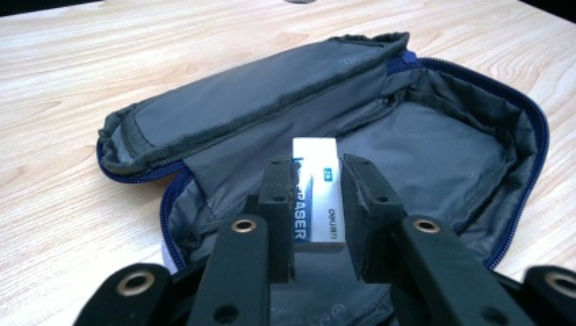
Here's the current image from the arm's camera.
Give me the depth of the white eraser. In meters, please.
0.107 m
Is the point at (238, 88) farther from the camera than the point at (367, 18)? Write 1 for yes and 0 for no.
0
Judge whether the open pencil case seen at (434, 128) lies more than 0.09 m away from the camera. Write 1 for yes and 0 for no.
1
